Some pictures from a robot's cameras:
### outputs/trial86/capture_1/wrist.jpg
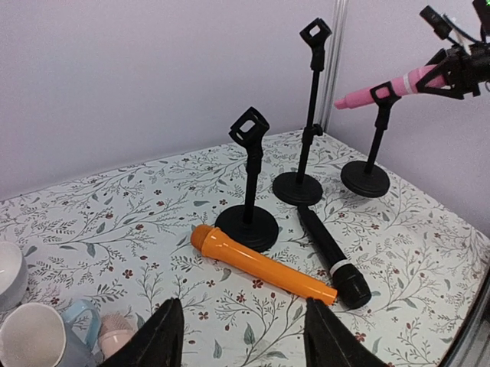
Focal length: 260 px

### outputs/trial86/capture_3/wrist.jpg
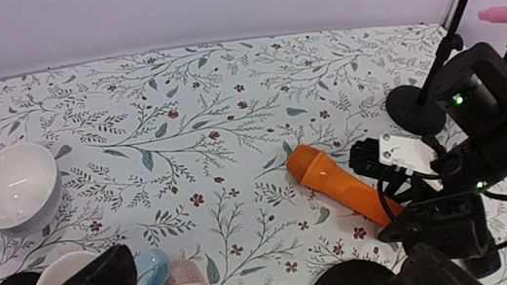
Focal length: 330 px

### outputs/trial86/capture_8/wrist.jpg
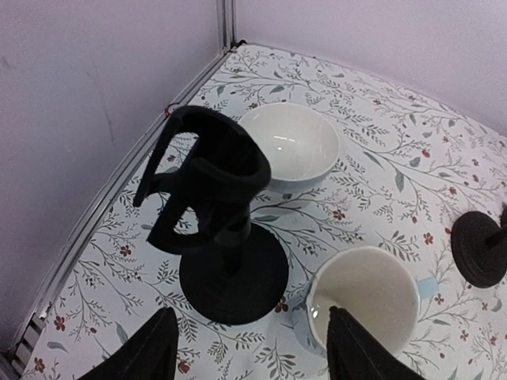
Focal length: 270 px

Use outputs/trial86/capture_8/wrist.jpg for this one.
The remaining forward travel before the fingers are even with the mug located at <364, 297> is 5.8 cm.
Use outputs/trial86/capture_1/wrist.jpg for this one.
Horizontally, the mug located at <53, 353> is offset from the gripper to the left.
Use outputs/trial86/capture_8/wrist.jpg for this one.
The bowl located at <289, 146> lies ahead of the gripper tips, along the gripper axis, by 25.2 cm.
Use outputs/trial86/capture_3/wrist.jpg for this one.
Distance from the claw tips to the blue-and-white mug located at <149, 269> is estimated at 17.6 cm.
